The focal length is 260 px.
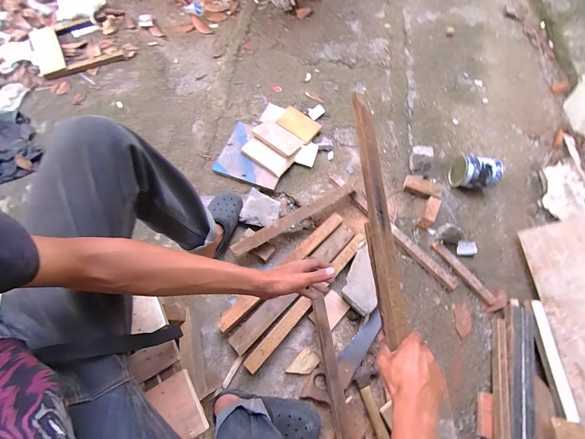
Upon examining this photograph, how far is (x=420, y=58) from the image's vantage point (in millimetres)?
1355

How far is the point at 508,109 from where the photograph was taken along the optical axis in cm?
119.9

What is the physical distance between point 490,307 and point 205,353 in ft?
2.863

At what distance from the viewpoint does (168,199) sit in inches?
22.45

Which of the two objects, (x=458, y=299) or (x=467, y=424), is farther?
(x=458, y=299)

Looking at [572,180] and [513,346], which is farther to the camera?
[572,180]

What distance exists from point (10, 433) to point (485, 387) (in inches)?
37.64

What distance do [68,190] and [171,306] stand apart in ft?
1.415

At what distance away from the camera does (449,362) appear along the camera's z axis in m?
0.747

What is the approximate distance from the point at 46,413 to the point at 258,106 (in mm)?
1151

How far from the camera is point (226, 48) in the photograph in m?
1.352

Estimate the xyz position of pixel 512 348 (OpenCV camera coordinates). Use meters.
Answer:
(0.603, 0.352, 0.712)

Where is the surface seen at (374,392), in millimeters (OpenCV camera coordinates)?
(229, 482, 723)

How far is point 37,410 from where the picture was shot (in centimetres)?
24.4

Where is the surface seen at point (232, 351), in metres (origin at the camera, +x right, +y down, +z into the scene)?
(-0.173, 0.385, 0.756)

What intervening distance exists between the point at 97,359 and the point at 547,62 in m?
2.139

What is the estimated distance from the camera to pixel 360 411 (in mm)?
698

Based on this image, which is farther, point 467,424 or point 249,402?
point 467,424

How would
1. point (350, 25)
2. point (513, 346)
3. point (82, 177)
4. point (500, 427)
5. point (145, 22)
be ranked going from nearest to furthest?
point (82, 177)
point (500, 427)
point (513, 346)
point (145, 22)
point (350, 25)

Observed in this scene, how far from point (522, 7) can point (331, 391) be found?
7.699 feet

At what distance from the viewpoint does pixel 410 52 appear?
1.368 meters

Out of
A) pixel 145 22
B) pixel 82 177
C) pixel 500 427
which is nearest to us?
pixel 82 177

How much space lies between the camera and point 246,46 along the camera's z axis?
134.6cm
